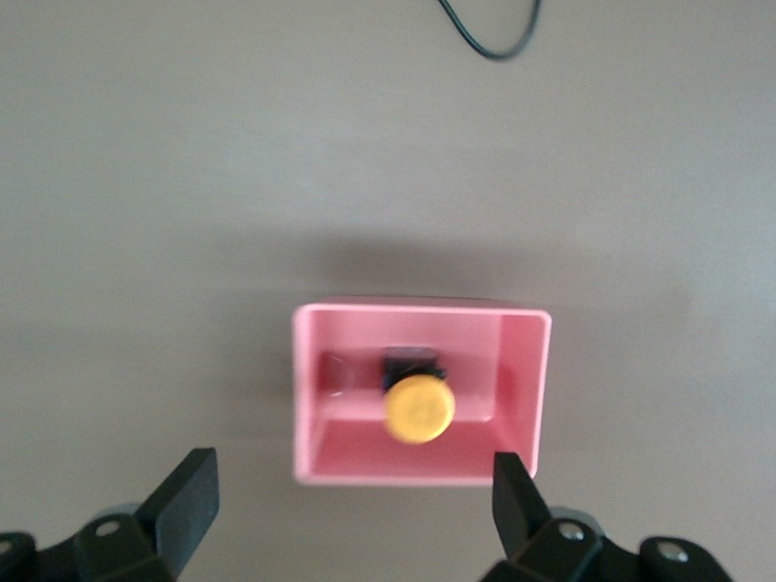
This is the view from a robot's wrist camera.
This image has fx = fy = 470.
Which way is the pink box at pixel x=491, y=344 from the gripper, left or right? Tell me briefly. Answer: Right, no doubt.
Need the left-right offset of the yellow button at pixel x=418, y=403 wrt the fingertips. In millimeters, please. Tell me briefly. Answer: Close to 27 mm right.
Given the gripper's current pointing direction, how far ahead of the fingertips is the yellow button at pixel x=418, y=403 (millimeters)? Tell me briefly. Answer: 96 mm forward.
